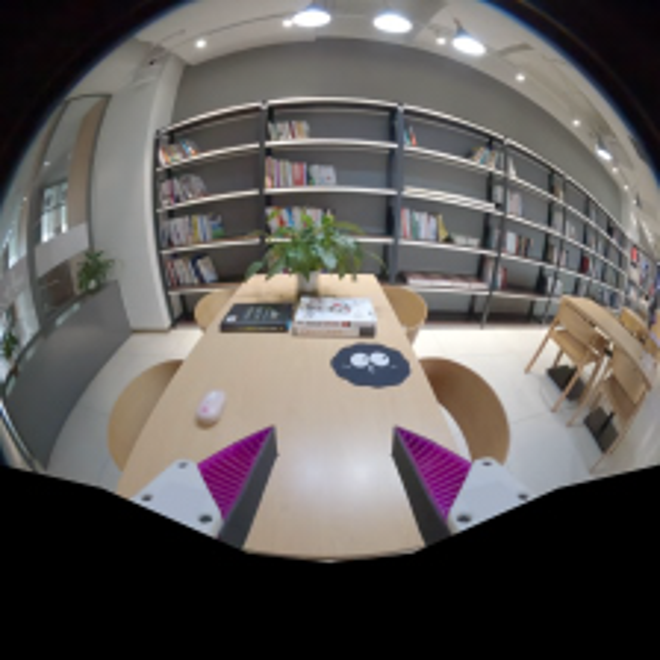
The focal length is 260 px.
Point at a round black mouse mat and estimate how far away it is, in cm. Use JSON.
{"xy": [369, 366], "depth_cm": 70.0}
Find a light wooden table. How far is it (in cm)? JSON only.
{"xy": [310, 443], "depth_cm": 47.9}
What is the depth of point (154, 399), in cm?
67.3
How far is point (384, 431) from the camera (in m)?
0.504
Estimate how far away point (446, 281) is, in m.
2.315
